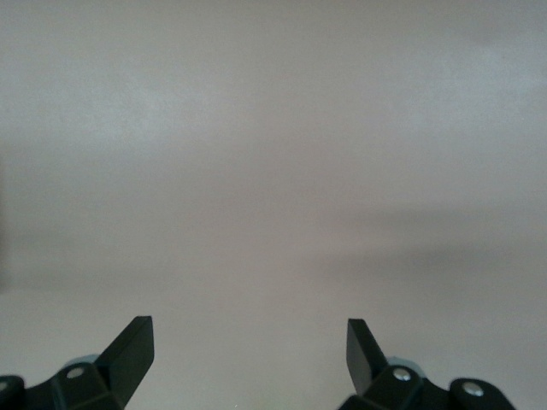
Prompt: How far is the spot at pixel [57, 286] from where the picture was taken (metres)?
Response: 0.557

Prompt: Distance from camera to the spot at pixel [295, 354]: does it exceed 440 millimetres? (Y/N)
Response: Y

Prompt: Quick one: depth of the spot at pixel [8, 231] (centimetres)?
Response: 54.9

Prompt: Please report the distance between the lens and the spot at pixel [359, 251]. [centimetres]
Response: 54.2

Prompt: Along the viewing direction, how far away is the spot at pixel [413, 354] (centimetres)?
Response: 56.2

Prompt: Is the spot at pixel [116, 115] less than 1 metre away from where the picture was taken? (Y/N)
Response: Y

